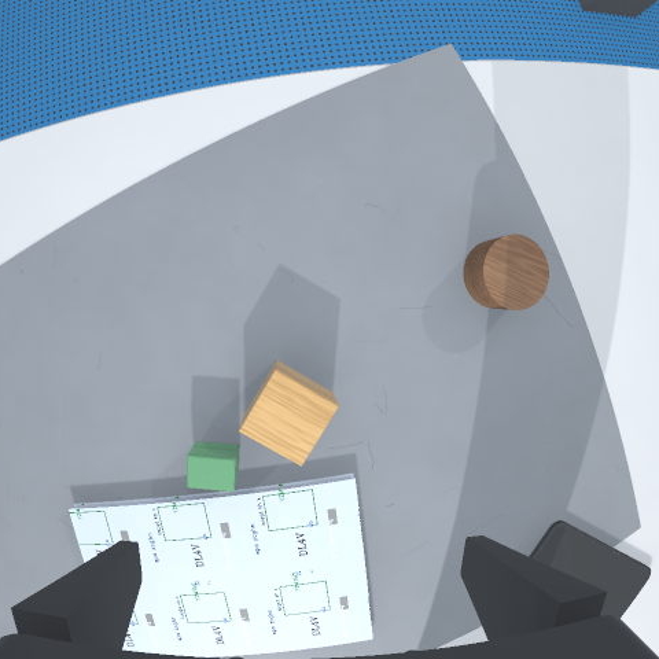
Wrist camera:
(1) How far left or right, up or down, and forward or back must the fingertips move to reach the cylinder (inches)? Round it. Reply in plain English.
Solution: Estimate: 5 inches right, 4 inches up and 6 inches forward.
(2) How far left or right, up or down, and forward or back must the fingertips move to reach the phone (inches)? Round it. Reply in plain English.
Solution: Estimate: 10 inches right, 5 inches down and 7 inches forward.
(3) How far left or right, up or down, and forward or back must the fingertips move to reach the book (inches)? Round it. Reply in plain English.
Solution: Estimate: 1 inch left, 4 inches down and 7 inches forward.
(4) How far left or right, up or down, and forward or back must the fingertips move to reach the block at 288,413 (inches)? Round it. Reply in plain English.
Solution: Estimate: 0 inches left, 1 inch up and 6 inches forward.
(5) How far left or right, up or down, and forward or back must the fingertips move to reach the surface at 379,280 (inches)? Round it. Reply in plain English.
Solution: Estimate: 2 inches right, 4 inches up and 7 inches forward.
